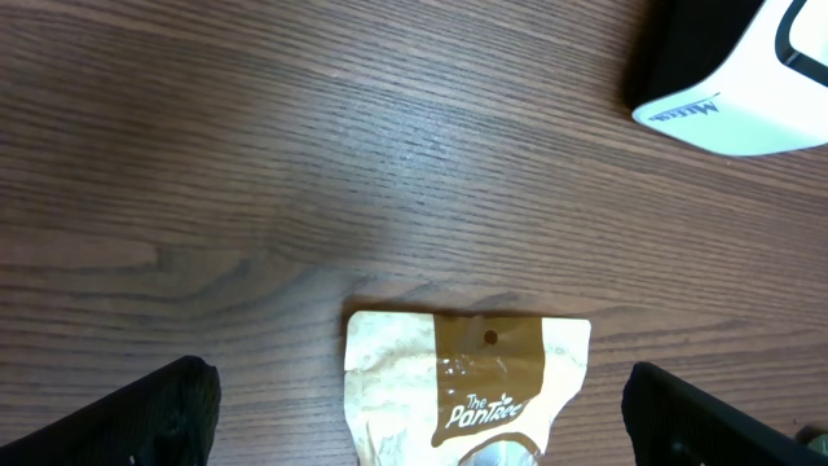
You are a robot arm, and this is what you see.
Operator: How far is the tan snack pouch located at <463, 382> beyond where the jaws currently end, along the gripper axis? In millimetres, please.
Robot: 82 mm
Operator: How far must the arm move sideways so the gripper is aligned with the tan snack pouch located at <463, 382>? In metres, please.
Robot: 0.024 m right
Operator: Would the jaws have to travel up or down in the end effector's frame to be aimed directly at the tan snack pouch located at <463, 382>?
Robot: down
